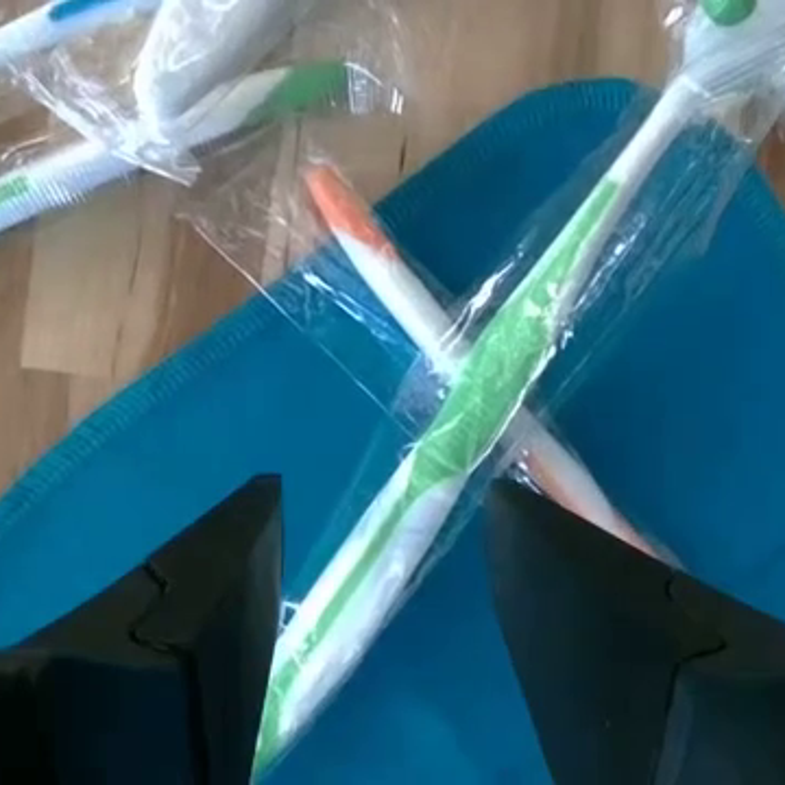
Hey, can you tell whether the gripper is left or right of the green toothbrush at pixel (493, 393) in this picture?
left
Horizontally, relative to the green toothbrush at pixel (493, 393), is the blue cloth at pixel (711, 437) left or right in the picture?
right
